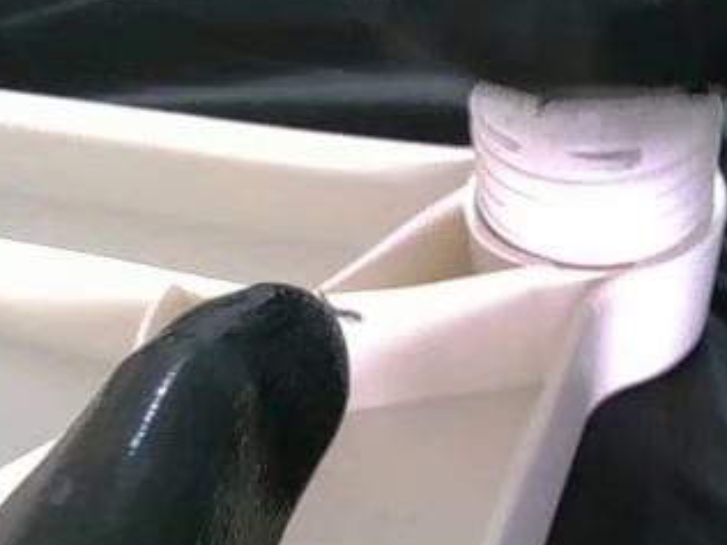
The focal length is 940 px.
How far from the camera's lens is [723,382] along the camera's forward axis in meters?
0.202

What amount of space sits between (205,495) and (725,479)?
148 millimetres

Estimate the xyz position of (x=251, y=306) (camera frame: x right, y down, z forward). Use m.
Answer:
(-0.010, 0.003, 0.090)

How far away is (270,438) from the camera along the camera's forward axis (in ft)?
0.272

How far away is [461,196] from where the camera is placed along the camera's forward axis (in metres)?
0.211

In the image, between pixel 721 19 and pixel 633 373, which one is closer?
pixel 721 19

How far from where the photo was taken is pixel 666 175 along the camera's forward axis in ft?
0.570

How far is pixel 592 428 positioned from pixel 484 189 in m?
0.058

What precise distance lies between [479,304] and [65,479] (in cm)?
13.3

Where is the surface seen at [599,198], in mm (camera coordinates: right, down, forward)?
(46, -14, 176)

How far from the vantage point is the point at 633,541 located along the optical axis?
0.180m

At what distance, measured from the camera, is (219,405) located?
0.244 ft

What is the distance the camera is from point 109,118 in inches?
10.75

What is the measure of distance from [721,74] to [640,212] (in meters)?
0.048

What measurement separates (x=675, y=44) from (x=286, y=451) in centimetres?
8.5

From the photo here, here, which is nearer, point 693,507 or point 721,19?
point 721,19

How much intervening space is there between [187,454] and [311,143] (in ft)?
0.615

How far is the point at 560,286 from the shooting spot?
0.617 ft

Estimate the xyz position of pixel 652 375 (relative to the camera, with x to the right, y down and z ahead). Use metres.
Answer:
(0.065, 0.024, 0.203)

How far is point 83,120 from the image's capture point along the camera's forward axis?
0.274 metres
